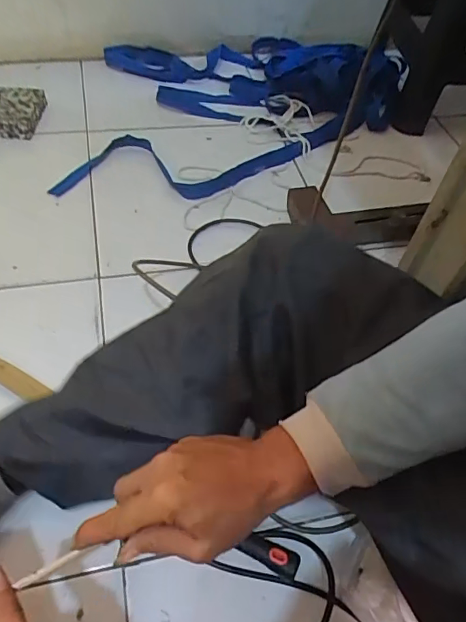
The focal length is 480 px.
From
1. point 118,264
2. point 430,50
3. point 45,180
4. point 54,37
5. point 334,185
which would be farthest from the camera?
point 54,37

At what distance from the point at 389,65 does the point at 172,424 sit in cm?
102.7

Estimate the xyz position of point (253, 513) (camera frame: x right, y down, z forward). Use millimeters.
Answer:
(15, 151, 354)

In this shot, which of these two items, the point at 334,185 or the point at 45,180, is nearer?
the point at 45,180

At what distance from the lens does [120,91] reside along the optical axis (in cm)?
95.1

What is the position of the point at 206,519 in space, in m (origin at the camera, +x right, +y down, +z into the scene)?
(-0.020, 0.152, 0.347)

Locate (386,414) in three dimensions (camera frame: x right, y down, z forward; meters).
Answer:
(0.113, 0.076, 0.351)

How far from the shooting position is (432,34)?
3.279 ft

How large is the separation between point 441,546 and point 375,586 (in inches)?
4.27

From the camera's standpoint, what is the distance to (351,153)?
0.94m

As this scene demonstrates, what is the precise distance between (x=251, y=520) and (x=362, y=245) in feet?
1.85

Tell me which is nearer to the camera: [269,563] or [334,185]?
[269,563]

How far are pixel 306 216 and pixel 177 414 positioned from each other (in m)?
0.48

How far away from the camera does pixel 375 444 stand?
353 millimetres

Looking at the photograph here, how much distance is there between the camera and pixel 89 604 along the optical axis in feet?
1.54

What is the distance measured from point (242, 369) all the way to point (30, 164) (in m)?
0.63

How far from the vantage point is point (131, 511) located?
13.85 inches

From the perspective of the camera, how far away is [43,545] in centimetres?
49.9

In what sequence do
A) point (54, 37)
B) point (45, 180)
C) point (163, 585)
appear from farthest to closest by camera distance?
point (54, 37), point (45, 180), point (163, 585)

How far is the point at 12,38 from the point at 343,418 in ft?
4.33

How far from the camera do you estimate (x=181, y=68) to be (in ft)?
3.40

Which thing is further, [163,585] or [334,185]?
[334,185]

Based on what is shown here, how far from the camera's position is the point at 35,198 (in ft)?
2.58
